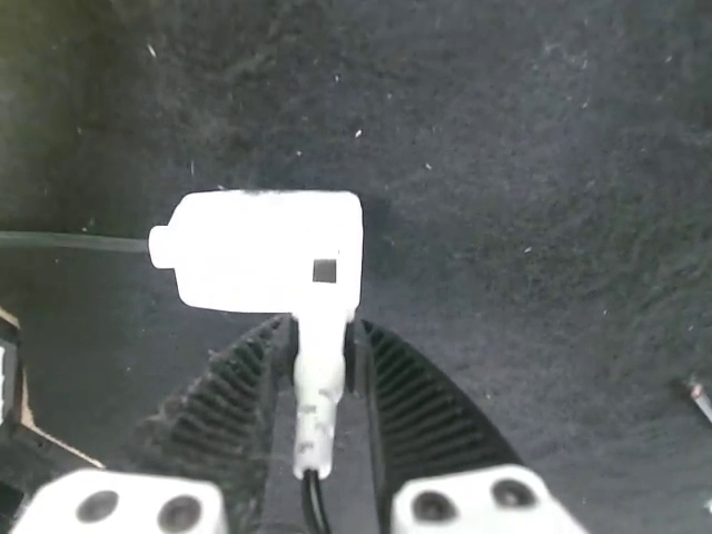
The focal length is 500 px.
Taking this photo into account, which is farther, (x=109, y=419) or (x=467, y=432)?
(x=109, y=419)

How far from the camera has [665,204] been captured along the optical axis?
0.392 ft

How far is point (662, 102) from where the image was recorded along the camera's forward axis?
0.341ft

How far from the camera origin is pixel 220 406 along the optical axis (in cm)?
9.5

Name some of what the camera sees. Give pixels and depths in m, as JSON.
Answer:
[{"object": "black cloth", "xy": [533, 167], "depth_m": 0.115}, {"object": "white block", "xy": [261, 260], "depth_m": 0.133}, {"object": "white plug", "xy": [317, 384], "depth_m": 0.124}]

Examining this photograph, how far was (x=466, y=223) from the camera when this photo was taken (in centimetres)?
12.7

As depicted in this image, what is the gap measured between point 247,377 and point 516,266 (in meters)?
0.076

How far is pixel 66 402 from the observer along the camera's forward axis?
0.640ft

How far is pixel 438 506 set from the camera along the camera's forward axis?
76 millimetres

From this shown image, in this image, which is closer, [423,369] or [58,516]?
[58,516]

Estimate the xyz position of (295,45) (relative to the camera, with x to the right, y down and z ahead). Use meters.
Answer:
(-0.011, -0.043, 0.102)

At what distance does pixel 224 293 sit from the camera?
13.9 cm

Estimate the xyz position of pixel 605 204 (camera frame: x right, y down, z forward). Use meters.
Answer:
(0.061, -0.013, 0.120)

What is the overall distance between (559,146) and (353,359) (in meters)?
0.067

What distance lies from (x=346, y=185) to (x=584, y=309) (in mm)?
77

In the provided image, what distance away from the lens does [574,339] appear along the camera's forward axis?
15.1 cm

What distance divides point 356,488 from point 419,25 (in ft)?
0.629

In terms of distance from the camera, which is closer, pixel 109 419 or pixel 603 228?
pixel 603 228
